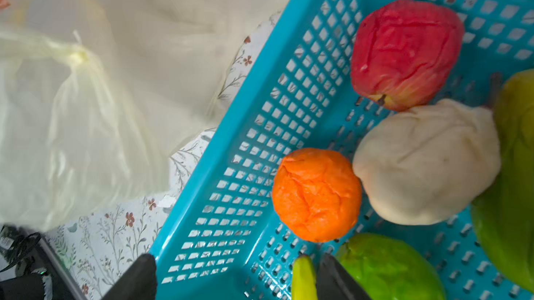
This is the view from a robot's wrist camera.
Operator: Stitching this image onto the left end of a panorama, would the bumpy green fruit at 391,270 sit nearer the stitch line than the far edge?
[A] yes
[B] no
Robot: A
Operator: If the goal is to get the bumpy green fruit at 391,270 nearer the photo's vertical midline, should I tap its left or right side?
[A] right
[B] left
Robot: A
